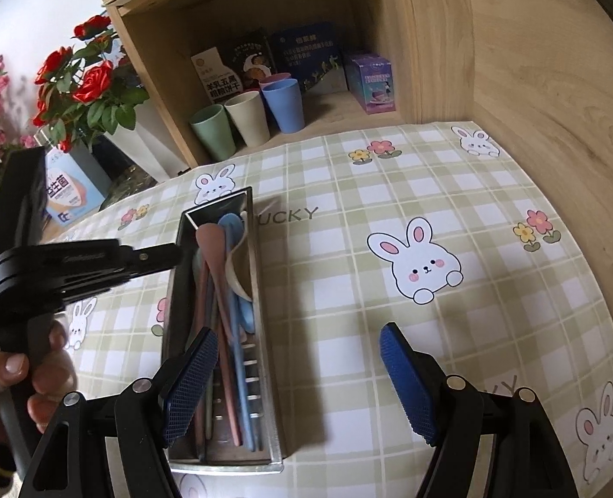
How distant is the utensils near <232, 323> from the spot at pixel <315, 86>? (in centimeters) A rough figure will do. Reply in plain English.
The straight-line distance between the spot at pixel <315, 86> and the utensils near <232, 323> is 63 centimeters.
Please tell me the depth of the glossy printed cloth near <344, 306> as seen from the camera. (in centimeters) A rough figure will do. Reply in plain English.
The z-distance from the camera to the glossy printed cloth near <344, 306> is 23 centimeters.
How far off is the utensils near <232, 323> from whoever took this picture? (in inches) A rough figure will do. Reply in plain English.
Measured from the camera, the utensils near <232, 323> is 9 inches away.
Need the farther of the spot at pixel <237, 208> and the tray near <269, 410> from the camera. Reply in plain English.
Between the spot at pixel <237, 208> and the tray near <269, 410>, the one lying at greater depth is the spot at pixel <237, 208>.
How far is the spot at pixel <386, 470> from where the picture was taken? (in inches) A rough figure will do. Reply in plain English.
The depth of the spot at pixel <386, 470> is 5 inches.
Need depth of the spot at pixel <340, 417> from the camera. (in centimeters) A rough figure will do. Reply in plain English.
The spot at pixel <340, 417> is at a depth of 17 centimeters.
